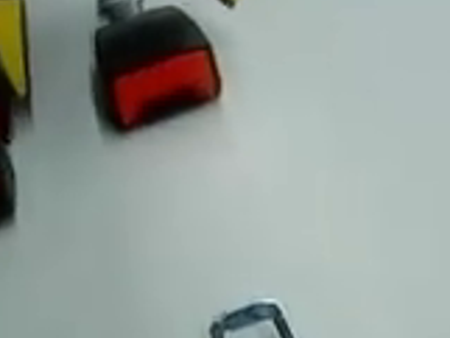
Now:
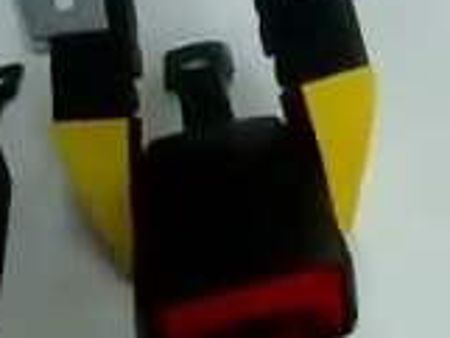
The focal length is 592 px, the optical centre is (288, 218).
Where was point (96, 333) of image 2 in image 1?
[78, 128]
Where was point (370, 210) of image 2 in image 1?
[236, 51]
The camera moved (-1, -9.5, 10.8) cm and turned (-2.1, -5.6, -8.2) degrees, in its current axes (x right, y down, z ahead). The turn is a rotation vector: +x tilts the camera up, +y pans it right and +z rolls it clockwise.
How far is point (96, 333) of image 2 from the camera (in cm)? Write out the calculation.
In image 1: (78, 128)
Lens distortion: too large to triangulate
Estimated depth ≈ 15.8 cm
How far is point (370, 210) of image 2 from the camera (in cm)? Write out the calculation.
In image 1: (236, 51)
Lens distortion: too large to triangulate
Estimated depth ≈ 18.5 cm
